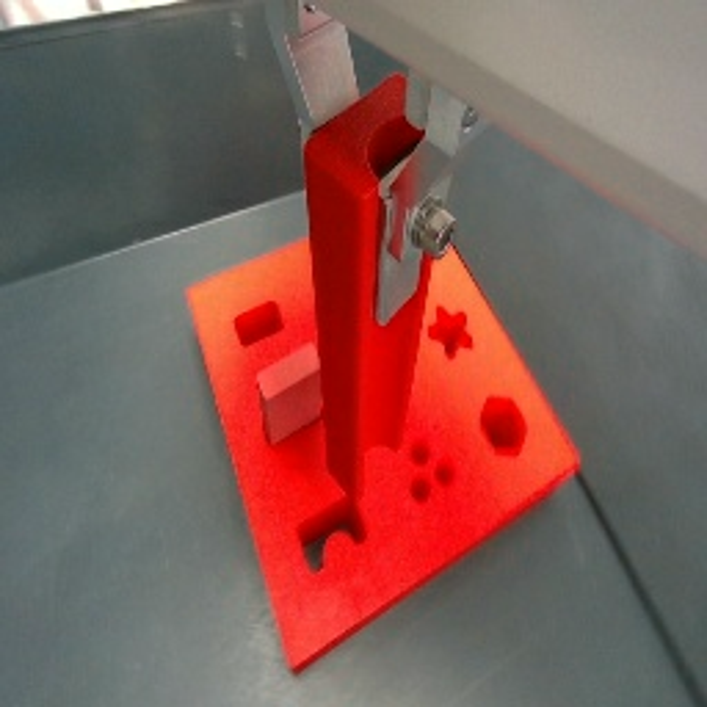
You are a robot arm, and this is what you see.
farther target (the surface at x=164, y=578, the surface at x=597, y=211) ... surface at x=597, y=211
nearer item, the surface at x=150, y=288 vs the surface at x=426, y=401 ... surface at x=426, y=401
viewer distance to the surface at x=144, y=81 (centimeters) ... 36.7
the surface at x=194, y=506 distance from lens (centimeters) ... 32.9
measured distance the surface at x=393, y=642 to the surface at x=194, y=506 (centimeters) ... 16.5
